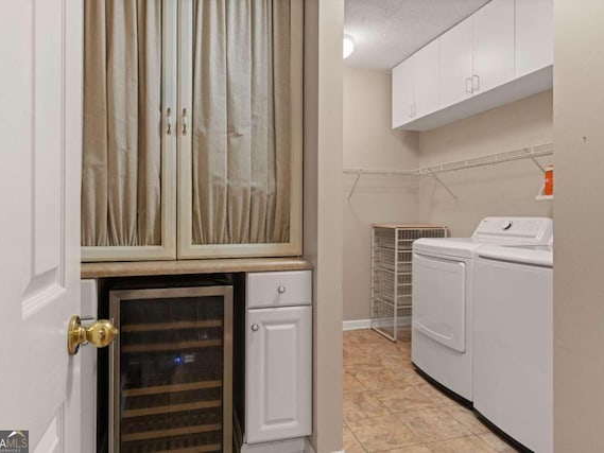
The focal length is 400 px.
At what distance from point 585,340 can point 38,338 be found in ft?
4.84

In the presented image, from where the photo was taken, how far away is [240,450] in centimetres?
169

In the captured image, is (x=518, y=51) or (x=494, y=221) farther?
(x=494, y=221)

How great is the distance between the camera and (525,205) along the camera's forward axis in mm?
2854

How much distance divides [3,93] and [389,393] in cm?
256

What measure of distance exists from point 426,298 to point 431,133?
6.26 ft

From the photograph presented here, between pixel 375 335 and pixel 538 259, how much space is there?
7.03ft

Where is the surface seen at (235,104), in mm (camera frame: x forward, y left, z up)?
(1749, 294, 536)

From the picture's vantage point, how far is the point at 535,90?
268 centimetres

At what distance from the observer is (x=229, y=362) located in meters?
1.64

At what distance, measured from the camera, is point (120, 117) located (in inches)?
64.1

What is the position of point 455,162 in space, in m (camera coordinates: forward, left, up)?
(3.46, -1.33, 0.55)

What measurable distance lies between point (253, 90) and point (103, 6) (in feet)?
2.17

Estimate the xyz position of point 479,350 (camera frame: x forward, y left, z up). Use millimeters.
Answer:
(2162, -959, -672)

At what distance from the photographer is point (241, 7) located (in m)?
1.75

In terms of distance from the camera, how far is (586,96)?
1.26m

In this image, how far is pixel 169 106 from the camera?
66.0 inches

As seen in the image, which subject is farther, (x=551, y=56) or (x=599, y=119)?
(x=551, y=56)

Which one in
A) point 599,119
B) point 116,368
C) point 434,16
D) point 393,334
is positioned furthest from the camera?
point 393,334

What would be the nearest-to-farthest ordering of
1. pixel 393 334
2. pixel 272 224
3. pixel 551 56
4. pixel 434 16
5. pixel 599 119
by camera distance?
pixel 599 119
pixel 272 224
pixel 551 56
pixel 434 16
pixel 393 334

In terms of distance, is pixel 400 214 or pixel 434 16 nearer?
pixel 434 16

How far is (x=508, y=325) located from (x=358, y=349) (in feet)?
5.19

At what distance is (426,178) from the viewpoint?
3950 mm
